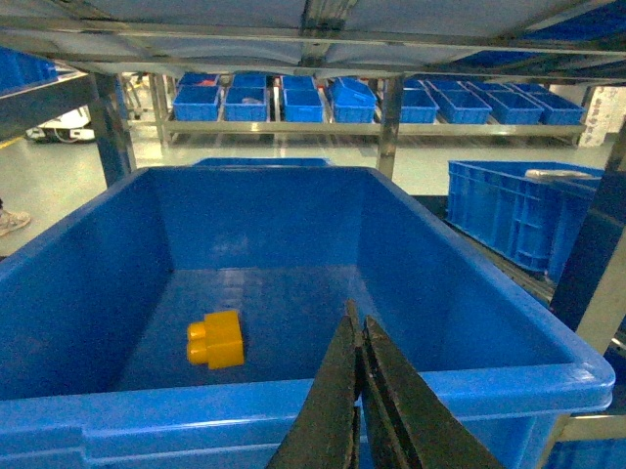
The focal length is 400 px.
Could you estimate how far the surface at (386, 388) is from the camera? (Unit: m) 0.075 m
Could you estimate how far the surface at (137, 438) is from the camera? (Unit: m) 0.147 m
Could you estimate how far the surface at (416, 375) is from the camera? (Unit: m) 0.077 m
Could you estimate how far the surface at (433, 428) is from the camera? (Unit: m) 0.065 m
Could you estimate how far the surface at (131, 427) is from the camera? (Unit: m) 0.148 m
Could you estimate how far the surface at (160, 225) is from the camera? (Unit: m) 0.599 m
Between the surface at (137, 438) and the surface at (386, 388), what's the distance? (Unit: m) 0.118 m
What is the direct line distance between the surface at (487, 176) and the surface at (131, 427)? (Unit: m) 0.868 m
